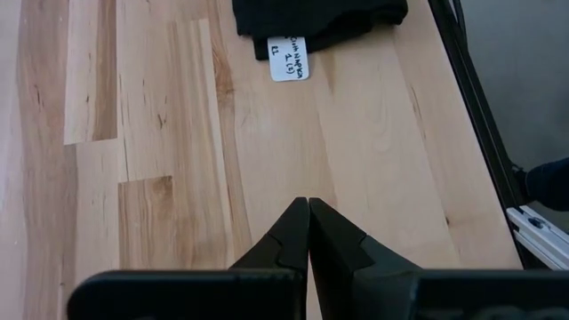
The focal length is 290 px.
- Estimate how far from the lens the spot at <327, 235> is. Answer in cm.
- 7.5cm
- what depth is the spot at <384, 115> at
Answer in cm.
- 26.0cm
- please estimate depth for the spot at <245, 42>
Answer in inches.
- 10.8in
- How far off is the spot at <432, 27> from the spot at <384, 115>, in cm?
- 11.4cm
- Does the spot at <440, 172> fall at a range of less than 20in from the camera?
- yes
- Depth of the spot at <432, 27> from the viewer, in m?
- 0.289m
